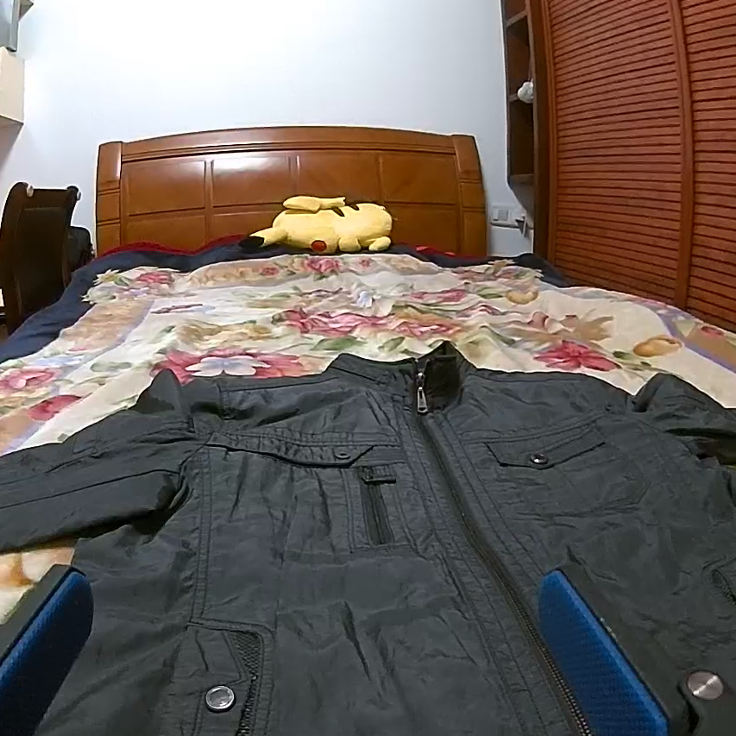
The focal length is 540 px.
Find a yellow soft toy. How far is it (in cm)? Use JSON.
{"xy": [309, 223], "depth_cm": 154.6}
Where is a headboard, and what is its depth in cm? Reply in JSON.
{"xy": [179, 191], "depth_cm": 163.3}
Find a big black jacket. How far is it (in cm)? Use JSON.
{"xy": [337, 546], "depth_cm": 30.7}
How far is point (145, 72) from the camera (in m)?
1.525
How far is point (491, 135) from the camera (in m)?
1.744
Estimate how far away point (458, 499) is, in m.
0.359
